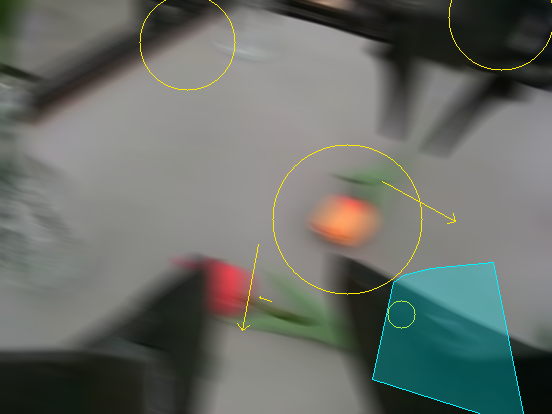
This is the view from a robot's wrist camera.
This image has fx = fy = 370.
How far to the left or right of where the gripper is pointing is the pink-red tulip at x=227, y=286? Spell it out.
left by twenty millimetres

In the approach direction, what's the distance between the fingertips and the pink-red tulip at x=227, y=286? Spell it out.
one hundred nineteen millimetres

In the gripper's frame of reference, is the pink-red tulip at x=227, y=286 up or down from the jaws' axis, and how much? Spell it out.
down by seventy-seven millimetres

